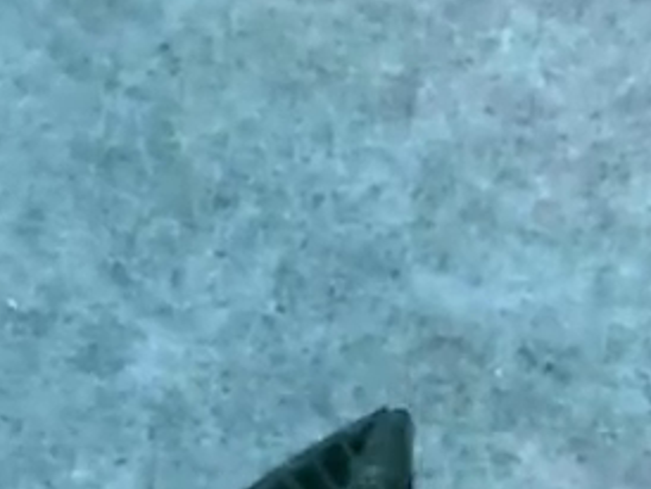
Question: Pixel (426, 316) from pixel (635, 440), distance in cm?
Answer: Approximately 2.9cm.

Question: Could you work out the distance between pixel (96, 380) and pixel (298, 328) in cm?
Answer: Approximately 2.4cm.

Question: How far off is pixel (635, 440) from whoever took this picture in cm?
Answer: Approximately 12.3cm.

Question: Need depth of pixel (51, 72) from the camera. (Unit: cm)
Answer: Approximately 12.8cm.

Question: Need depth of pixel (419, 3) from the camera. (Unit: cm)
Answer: Approximately 12.2cm.

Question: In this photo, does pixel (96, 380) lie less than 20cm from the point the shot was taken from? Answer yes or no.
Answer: Yes.

